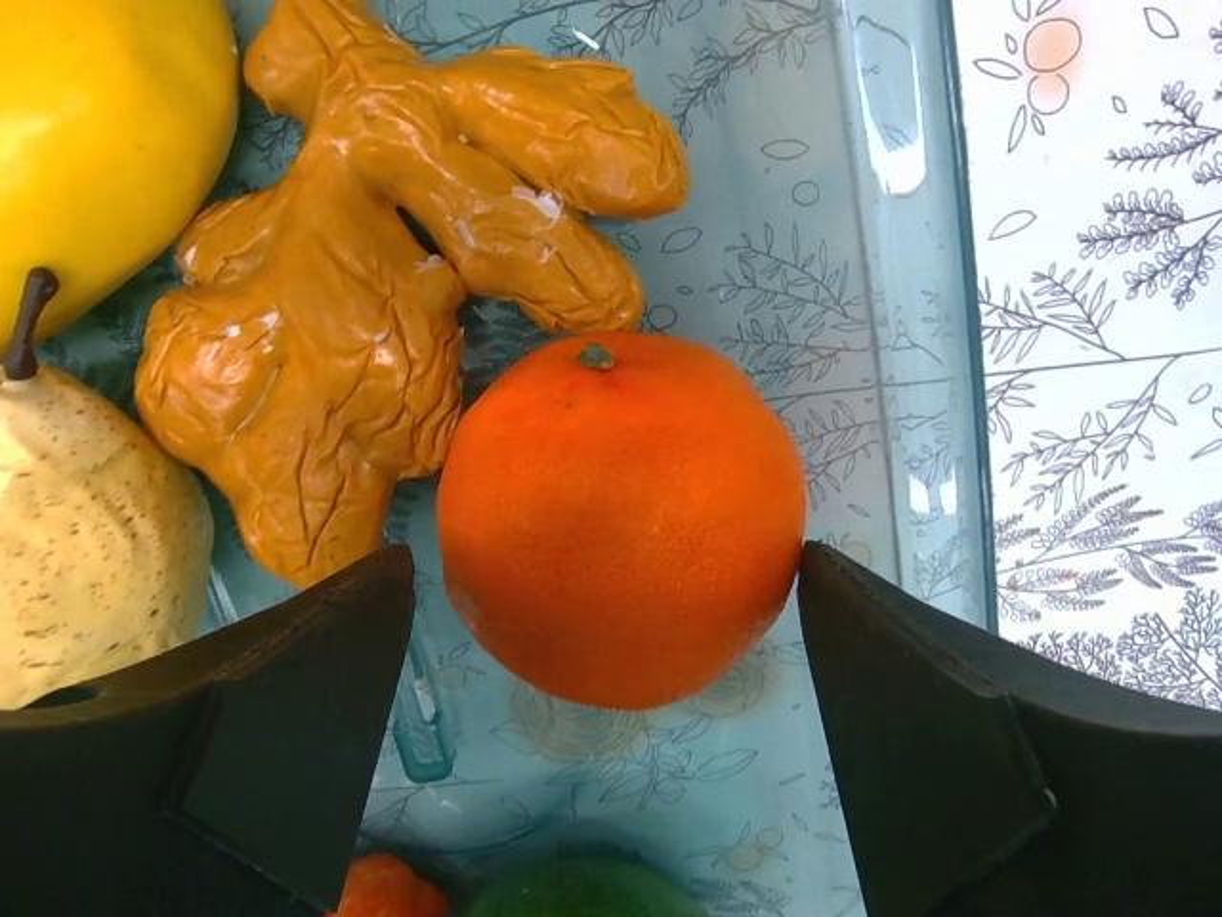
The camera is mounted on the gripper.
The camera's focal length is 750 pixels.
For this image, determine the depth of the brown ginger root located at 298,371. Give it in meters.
I'd estimate 0.152 meters.
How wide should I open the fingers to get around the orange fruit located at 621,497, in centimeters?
I'd estimate 7.0 centimeters.
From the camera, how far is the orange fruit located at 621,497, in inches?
5.0 inches.
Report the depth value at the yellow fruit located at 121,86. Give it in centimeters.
The yellow fruit located at 121,86 sits about 12.6 centimeters away.
